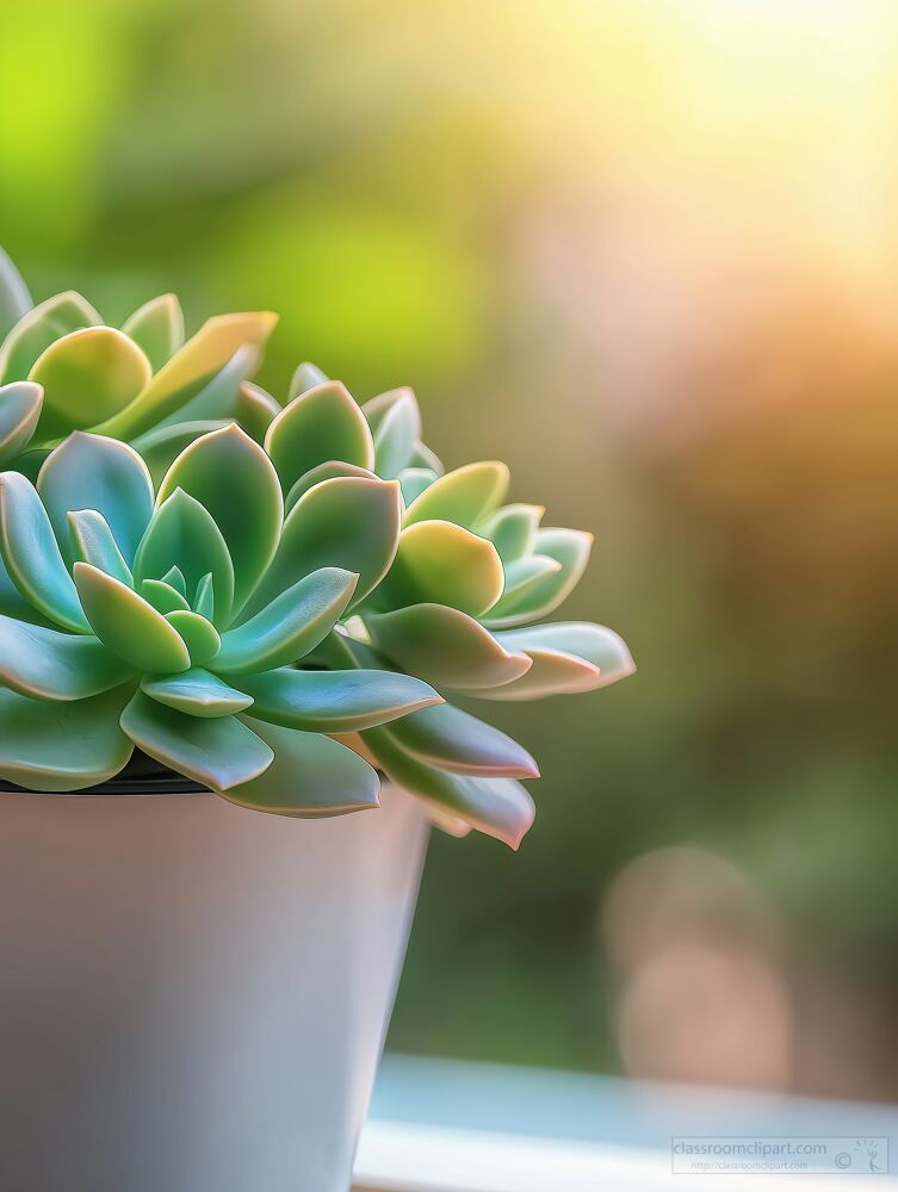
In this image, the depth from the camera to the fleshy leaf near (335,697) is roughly 29 cm.
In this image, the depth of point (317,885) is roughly 31 cm.
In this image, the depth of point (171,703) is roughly 28 cm.
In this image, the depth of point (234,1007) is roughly 31 cm.
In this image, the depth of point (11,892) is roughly 29 cm.
